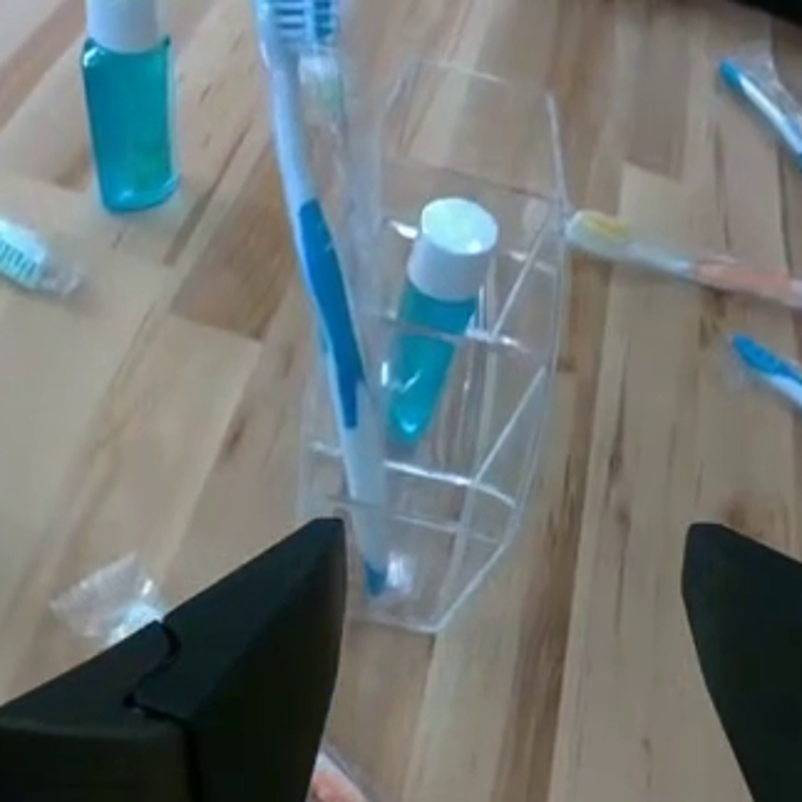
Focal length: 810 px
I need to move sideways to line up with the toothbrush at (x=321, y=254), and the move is 4 cm to the left.
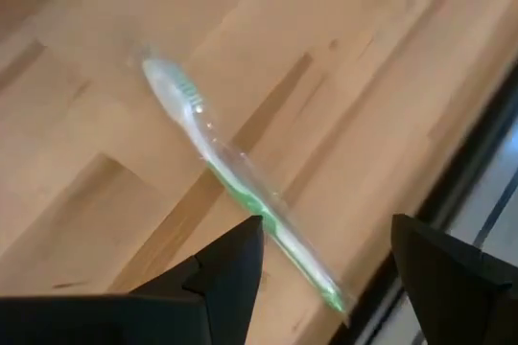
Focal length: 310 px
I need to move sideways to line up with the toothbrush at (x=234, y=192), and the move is 5 cm to the left.
